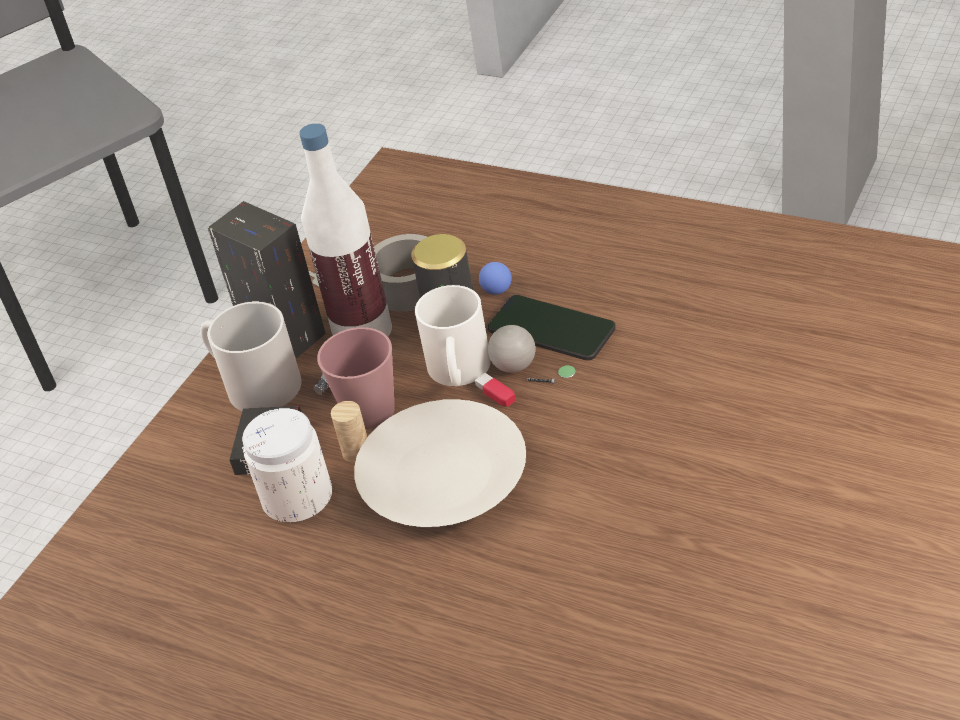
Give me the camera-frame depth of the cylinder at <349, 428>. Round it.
161 centimetres
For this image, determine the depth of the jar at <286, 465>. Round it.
153 centimetres
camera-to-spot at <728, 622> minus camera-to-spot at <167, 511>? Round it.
-21 centimetres
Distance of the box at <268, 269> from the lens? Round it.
170 centimetres
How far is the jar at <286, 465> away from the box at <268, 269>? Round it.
28 centimetres
